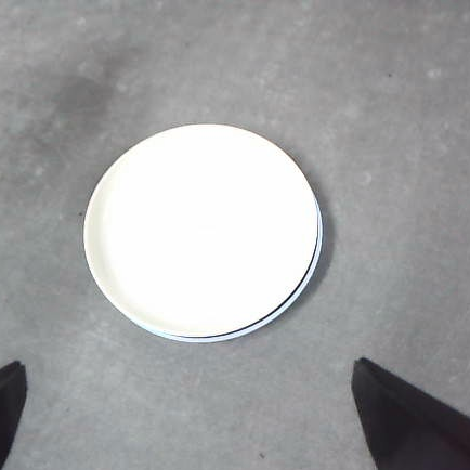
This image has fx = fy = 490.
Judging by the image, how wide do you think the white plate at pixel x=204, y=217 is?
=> 20.4cm
